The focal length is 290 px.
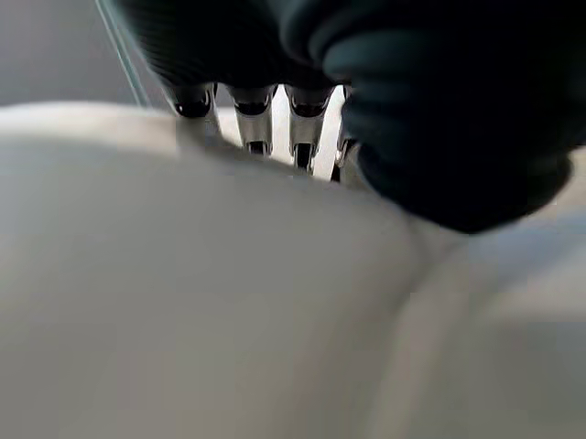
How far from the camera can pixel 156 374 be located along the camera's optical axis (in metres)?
0.07

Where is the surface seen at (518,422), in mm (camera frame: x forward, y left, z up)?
(78, -60, -51)

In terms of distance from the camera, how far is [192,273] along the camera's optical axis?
0.274 ft

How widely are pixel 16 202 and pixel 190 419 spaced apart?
85mm

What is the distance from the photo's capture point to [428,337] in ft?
0.27

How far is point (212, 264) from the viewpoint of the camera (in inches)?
3.35

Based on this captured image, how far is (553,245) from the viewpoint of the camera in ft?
0.31

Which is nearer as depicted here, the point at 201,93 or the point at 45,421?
the point at 45,421

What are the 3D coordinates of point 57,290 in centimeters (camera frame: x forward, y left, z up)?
(8.0, 6.7, -1.5)

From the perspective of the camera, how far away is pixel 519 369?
0.08 meters

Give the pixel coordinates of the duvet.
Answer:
(230, 302)

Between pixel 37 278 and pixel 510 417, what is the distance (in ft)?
0.45

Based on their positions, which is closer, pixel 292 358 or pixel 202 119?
pixel 292 358

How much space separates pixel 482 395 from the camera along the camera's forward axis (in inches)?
3.20

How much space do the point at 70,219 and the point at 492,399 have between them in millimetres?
135

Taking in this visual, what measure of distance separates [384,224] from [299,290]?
34 millimetres

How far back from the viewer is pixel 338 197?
9.6 centimetres
